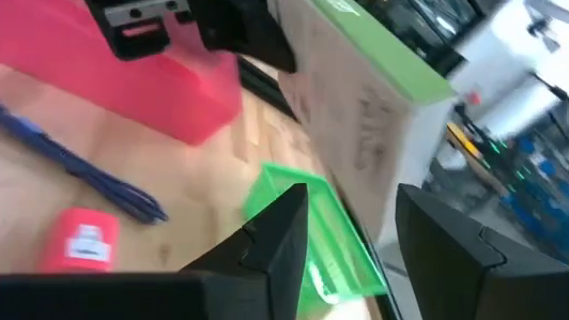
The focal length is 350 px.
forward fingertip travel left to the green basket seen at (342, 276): 21.5 cm
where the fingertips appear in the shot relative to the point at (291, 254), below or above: above
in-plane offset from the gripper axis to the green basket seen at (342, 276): right 0.9 cm, down 22.3 cm
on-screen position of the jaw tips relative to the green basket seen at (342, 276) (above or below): above
